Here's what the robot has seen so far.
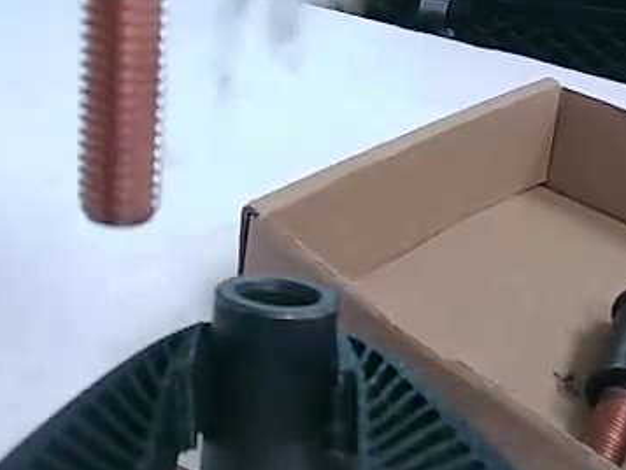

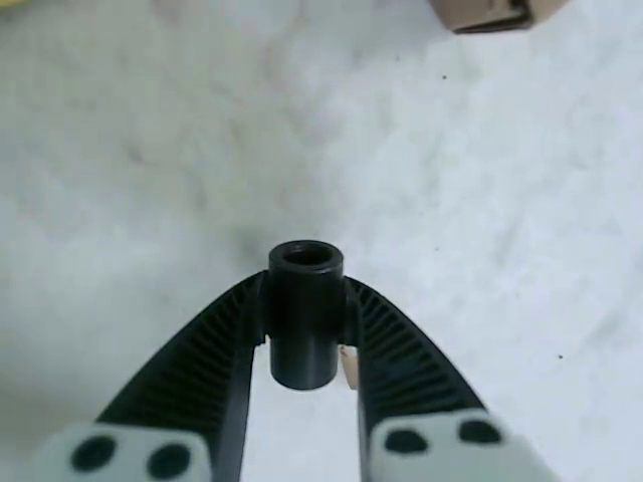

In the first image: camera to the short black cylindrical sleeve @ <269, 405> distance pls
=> It's 0.121 m away.
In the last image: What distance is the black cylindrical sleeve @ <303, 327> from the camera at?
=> It's about 0.122 m away.
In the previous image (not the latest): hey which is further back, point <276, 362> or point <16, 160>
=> Point <16, 160> sits farther back.
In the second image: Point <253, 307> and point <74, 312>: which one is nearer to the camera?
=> Pretty sure it's point <253, 307>.
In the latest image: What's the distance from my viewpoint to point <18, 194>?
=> Approximately 0.139 m.
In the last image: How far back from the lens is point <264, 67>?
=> Looks like 0.135 m.
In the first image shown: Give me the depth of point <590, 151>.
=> That's 0.310 m.
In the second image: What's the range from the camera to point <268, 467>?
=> About 0.174 m from the camera.
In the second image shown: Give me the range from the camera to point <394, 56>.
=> That's 0.138 m.
